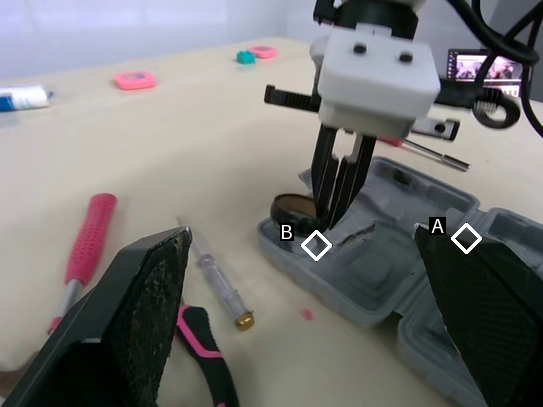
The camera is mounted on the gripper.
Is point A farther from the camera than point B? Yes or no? No.
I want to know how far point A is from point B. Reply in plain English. Point B lies at a distance from point A of about 185 millimeters.
